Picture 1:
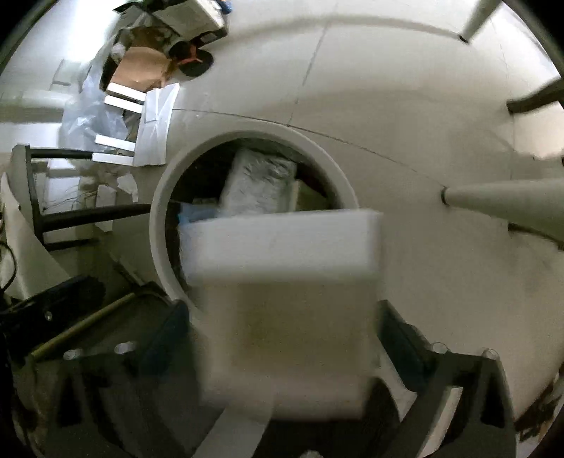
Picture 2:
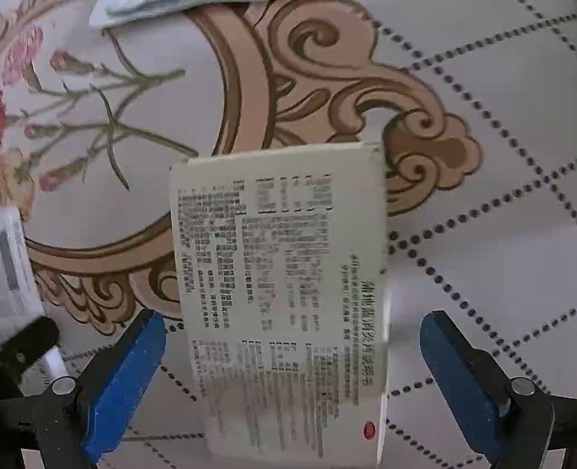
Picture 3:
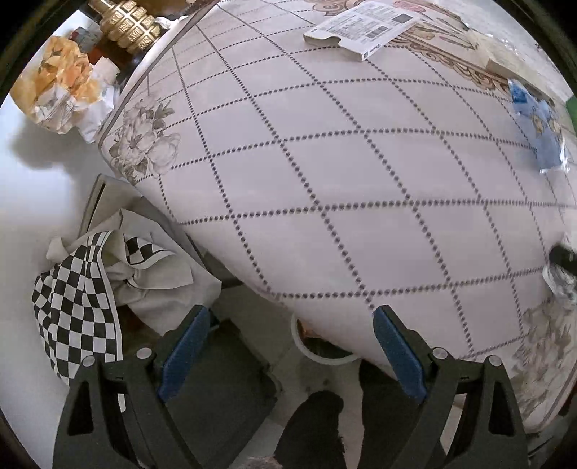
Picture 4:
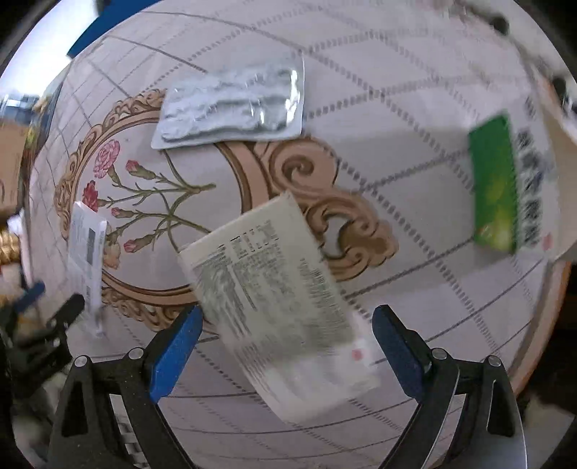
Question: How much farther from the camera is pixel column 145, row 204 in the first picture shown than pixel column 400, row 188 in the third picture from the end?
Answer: 0.347 meters

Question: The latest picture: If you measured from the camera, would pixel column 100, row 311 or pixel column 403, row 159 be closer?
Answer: Pixel column 403, row 159

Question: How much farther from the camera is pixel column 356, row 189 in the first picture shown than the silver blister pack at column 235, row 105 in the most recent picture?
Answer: 0.248 meters

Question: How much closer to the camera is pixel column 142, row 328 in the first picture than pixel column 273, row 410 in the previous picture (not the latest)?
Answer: 0.382 meters

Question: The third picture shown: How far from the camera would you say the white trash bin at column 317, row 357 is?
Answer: Approximately 0.585 meters

